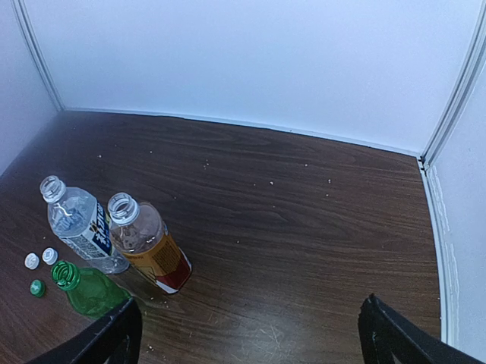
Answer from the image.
> Does the green bottle near <92, 292> appear on the right-hand side relative to the gripper? (yes/no)
no
> At what distance from the camera does the green bottle near <92, 292> appear in inches? A rough figure will do. Digits only.
9
